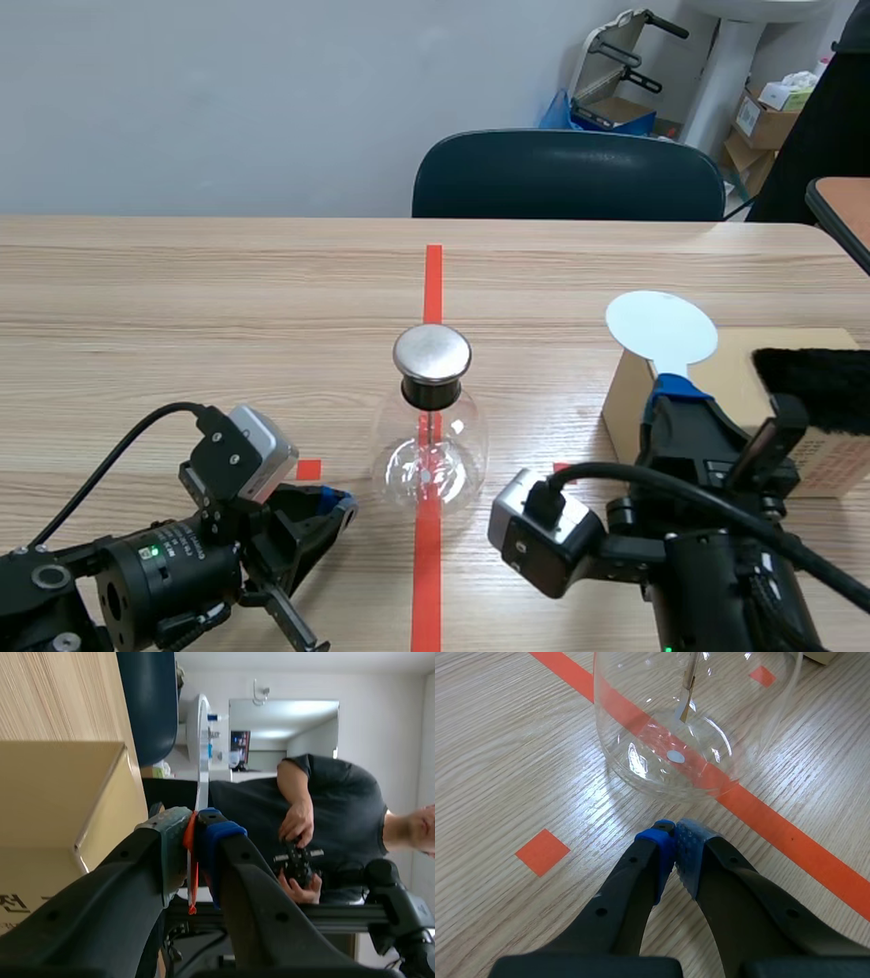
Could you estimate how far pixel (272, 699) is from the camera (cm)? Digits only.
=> 247
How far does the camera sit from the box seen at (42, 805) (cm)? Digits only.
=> 16
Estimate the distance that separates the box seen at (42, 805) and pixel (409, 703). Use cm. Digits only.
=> 288
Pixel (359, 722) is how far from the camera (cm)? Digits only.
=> 243
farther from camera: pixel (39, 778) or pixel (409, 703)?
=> pixel (409, 703)
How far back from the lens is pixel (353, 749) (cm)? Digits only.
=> 246
